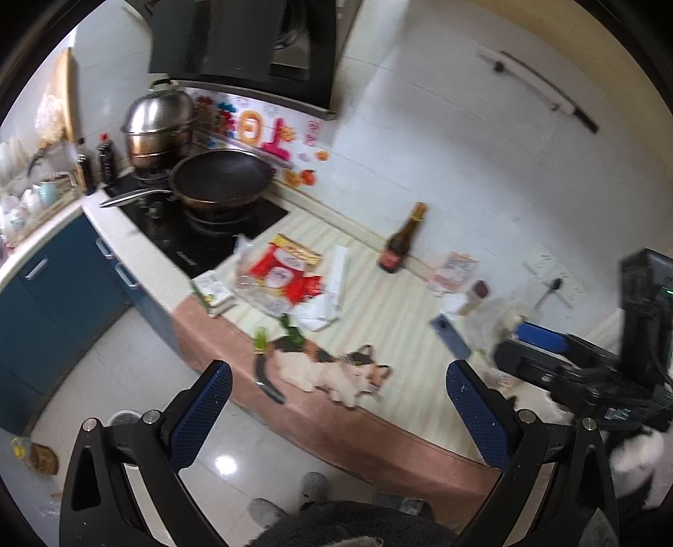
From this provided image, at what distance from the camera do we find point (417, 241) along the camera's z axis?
74.5 cm

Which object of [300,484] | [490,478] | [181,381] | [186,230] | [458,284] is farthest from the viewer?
[181,381]

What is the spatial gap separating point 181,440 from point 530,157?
2.359 ft

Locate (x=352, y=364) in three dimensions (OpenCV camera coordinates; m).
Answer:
(0.041, 0.181, 0.556)

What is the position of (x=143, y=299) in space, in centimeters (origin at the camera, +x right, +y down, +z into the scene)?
(-62.0, 5.0, 66.2)

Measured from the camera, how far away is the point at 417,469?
1.387 feet

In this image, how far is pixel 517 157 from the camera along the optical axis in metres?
0.44

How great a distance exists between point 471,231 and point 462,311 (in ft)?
0.82

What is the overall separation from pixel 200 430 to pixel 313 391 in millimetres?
444

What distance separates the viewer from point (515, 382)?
0.61m

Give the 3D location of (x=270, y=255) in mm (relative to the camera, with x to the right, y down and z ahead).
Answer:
(-171, -78, 671)

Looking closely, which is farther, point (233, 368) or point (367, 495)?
point (367, 495)

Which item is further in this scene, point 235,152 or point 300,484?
point 300,484

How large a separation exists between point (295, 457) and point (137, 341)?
1.02m

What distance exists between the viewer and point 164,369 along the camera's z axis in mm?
1041

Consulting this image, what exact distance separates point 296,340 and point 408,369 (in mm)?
281

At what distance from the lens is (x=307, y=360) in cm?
53.3

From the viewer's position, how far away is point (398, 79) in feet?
1.52

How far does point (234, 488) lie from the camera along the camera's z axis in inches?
31.62

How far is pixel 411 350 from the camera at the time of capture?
0.62 meters

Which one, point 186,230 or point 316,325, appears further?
point 186,230

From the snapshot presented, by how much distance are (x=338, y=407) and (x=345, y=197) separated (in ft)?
1.96

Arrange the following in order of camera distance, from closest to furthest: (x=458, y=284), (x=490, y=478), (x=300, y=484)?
(x=490, y=478)
(x=458, y=284)
(x=300, y=484)
